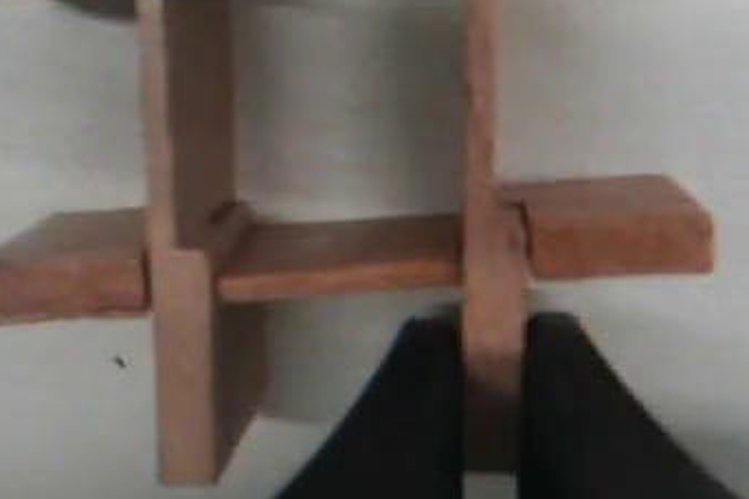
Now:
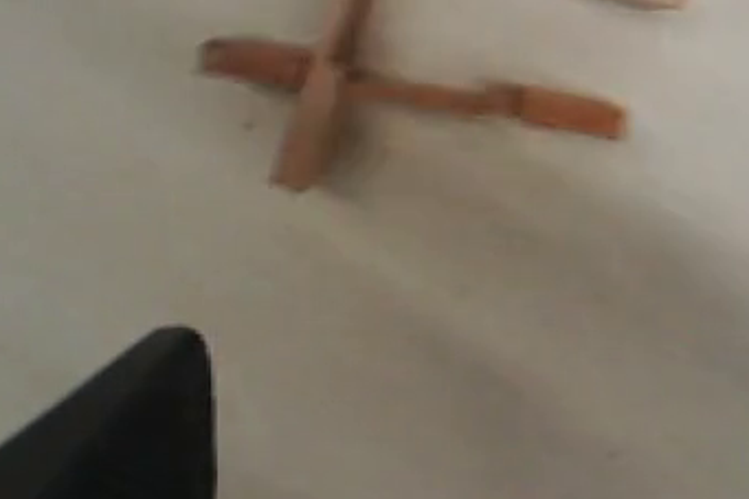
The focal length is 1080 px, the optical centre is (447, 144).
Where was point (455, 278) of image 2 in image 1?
hidden
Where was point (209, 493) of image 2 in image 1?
on the gripper
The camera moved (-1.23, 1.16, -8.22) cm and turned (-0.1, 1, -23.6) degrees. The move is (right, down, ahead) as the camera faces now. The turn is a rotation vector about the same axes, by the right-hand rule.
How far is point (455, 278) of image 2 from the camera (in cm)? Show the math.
In image 1: hidden, so can't triangulate
Depth ≈ 21.6 cm
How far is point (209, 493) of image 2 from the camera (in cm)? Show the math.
In image 1: it moves with the camera, so can't triangulate
Depth ≈ 11.9 cm
